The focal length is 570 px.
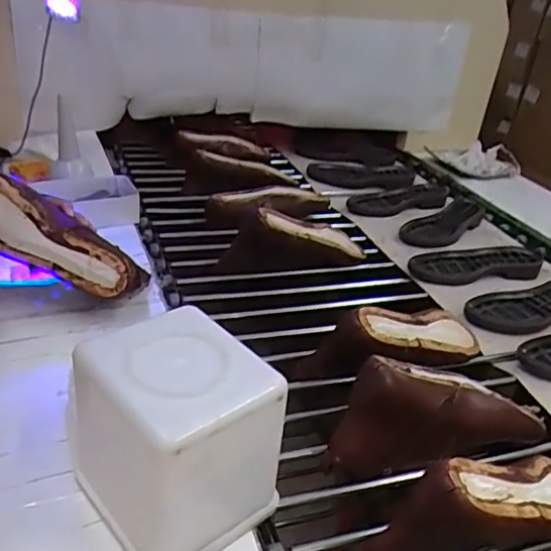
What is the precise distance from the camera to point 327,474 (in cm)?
65.5

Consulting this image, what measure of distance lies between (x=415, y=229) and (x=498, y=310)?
0.332 m

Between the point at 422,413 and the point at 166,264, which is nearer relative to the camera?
the point at 422,413

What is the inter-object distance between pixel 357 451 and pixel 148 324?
0.292 metres

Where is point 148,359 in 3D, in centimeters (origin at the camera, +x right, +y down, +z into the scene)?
(-10.7, 7.1, 48.3)

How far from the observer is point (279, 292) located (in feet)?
3.290

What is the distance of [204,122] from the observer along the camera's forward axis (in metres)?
1.570

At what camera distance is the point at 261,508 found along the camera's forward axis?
0.537 m

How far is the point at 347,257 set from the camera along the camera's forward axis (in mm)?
1093

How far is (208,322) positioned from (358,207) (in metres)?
0.967

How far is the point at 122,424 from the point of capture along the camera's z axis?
458mm

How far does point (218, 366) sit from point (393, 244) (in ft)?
2.774

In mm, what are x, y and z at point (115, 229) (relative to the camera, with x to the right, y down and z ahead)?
(-302, -87, 1076)

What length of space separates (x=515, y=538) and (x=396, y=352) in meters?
0.267

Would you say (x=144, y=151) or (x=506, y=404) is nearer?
(x=506, y=404)

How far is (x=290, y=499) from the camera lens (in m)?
0.609

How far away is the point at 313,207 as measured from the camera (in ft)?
4.174

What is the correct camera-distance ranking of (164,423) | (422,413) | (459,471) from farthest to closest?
1. (422,413)
2. (459,471)
3. (164,423)

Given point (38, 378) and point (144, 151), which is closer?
point (38, 378)

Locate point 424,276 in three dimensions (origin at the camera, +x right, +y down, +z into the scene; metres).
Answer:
(0.280, 0.001, 1.073)

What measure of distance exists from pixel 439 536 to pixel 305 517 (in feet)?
0.518

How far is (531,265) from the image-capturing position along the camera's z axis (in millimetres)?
1136

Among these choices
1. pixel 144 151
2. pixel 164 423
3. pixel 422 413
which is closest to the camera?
pixel 164 423
